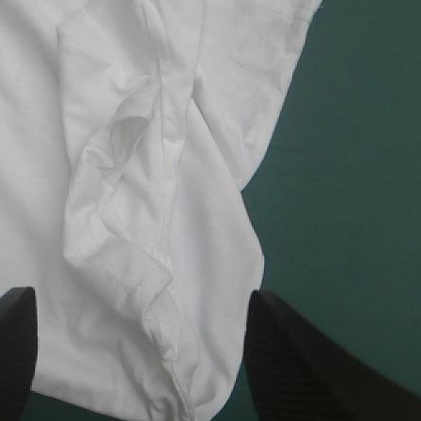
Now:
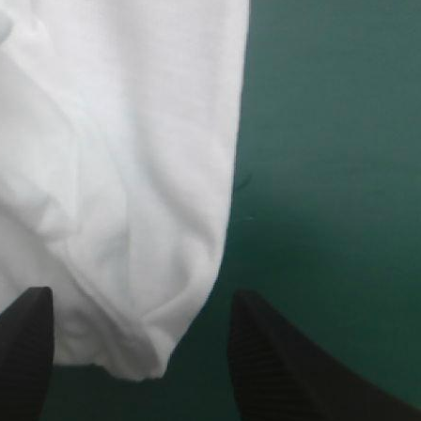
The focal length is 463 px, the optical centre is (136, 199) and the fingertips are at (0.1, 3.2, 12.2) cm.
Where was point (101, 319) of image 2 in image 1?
[176, 403]
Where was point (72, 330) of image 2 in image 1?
[157, 406]
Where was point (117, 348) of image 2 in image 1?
[178, 420]
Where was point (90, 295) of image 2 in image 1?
[177, 390]
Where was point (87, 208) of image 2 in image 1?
[182, 351]
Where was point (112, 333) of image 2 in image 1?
[179, 411]
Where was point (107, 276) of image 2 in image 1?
[186, 383]
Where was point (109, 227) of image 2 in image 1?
[190, 362]
